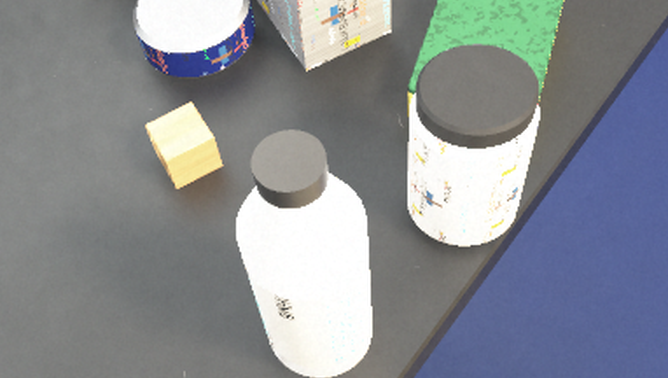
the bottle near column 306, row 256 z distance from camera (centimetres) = 34.4
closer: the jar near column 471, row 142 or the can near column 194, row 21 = jar
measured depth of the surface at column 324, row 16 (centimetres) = 53.5
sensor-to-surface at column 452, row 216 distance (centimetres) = 45.8
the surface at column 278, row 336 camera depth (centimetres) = 41.7
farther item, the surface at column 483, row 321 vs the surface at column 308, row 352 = surface at column 483, row 321
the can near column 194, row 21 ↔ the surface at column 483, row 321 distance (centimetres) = 101.0
